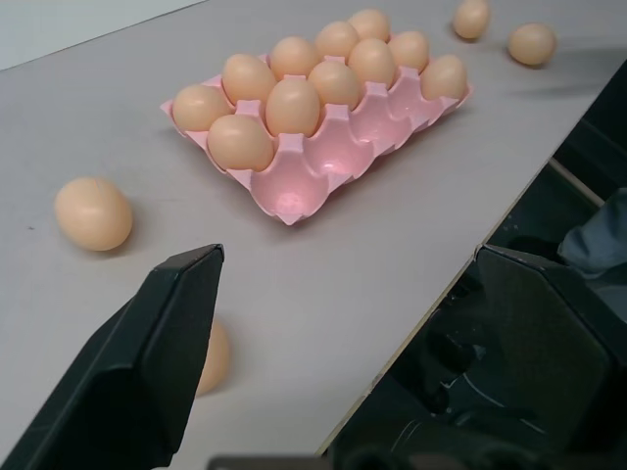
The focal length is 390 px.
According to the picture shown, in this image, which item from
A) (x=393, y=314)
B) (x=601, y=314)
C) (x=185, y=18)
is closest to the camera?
(x=601, y=314)

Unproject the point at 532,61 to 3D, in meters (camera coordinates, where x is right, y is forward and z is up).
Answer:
(0.234, 0.409, 0.189)

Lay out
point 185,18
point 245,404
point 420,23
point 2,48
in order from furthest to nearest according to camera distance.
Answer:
point 420,23
point 185,18
point 2,48
point 245,404

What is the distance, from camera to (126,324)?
65 millimetres

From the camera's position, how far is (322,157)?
0.280 meters

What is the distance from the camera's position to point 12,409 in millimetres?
182

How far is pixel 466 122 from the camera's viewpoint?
13.75 inches

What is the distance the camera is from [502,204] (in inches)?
11.78

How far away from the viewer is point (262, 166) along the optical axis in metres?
0.253

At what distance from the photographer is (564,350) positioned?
0.225 ft

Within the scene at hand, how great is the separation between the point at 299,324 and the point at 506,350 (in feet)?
0.488

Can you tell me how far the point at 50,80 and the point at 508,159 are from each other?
38.7 centimetres

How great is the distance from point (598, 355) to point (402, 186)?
0.242 meters

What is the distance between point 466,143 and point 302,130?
0.155 meters

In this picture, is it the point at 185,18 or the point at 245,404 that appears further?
the point at 185,18

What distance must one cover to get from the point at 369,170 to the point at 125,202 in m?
0.174

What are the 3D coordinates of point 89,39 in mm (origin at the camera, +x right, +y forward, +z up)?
(-204, 346, 180)

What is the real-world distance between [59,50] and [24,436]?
382mm

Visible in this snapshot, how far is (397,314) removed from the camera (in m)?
0.236

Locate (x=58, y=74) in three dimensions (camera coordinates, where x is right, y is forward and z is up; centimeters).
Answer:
(-21.1, 31.4, 13.4)

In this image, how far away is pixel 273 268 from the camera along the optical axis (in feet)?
0.792

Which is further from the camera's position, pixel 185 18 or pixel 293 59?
pixel 185 18
